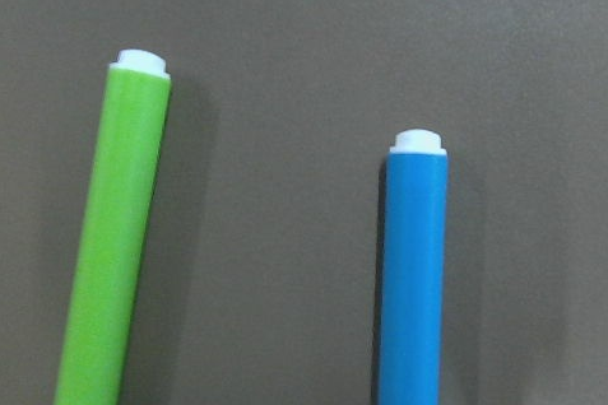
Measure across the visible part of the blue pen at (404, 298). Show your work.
Physical size ≈ 1.5 cm
Edges: (382, 297), (441, 300)
Apparent size = √((441 − 382)² + (300 − 297)²) = 59 px
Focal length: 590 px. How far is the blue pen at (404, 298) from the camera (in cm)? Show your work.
Depth = focal length × physical size / apparent size = 590 × 1.5 / 59 = 15.0 cm
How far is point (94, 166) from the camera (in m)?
0.150
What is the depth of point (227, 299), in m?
0.161
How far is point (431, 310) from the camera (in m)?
0.151
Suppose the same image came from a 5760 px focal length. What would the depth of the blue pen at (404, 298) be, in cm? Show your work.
Depth = focal length × physical size / apparent size = 5760 × 1.5 / 59 = 146.4 cm
